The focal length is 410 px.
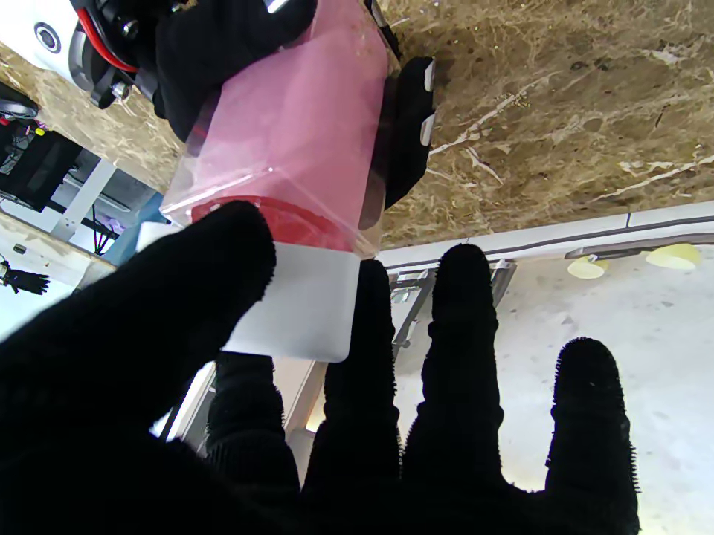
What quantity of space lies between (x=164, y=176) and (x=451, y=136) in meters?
0.53

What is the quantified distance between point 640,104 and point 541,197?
15.6 centimetres

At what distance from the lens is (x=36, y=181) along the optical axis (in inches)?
79.07

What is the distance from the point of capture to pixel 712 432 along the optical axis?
31.8 centimetres

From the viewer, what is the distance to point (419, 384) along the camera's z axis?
1.801 feet

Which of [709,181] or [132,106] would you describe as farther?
[132,106]

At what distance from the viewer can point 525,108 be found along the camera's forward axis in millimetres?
402

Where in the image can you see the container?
[300,141]

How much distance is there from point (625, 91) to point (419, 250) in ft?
1.29

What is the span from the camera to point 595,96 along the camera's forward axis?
0.37 meters

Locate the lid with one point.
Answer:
[300, 305]

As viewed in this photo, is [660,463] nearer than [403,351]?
Yes

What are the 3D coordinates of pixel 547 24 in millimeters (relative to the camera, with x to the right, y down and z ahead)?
(147, -190, 325)

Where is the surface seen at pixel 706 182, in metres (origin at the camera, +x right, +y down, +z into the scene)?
(0.354, -0.086, 0.428)

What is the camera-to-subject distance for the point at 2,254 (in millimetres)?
2032

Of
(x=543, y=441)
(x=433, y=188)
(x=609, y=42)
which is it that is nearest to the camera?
(x=609, y=42)

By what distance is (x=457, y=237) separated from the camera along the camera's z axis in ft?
2.12

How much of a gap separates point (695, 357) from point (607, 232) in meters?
0.19

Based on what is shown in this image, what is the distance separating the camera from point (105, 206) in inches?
102.88
